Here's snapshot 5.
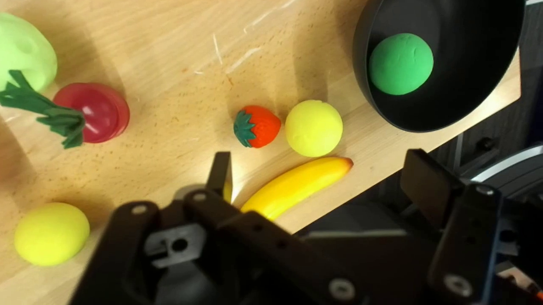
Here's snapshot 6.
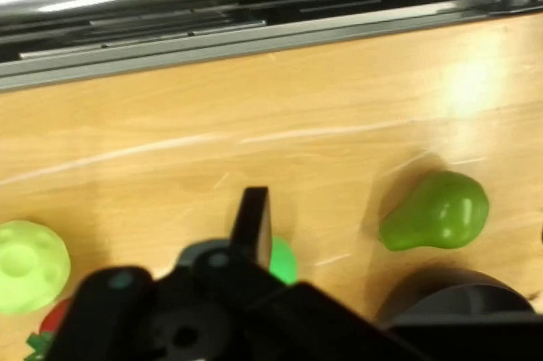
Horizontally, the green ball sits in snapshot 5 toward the right.
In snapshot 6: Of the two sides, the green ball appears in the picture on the left.
